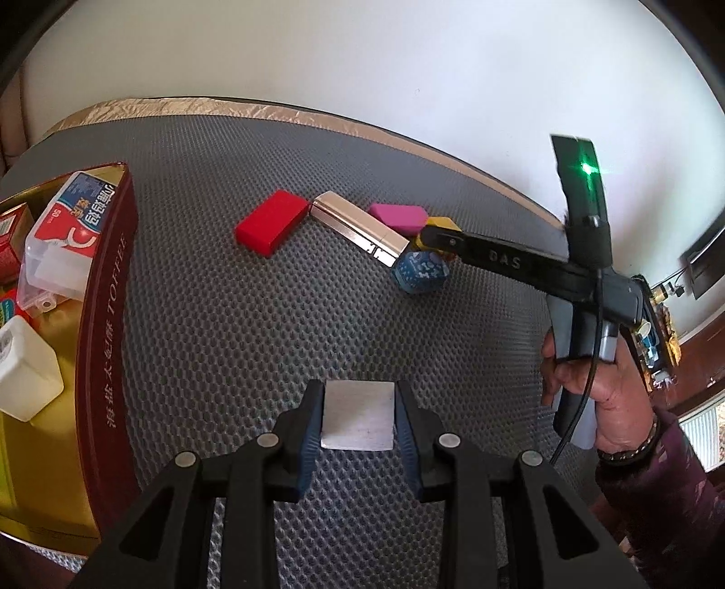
[request] Point to a flat silver metal block.
[reply] <358, 415>
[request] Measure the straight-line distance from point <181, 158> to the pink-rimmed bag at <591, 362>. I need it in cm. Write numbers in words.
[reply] not in frame
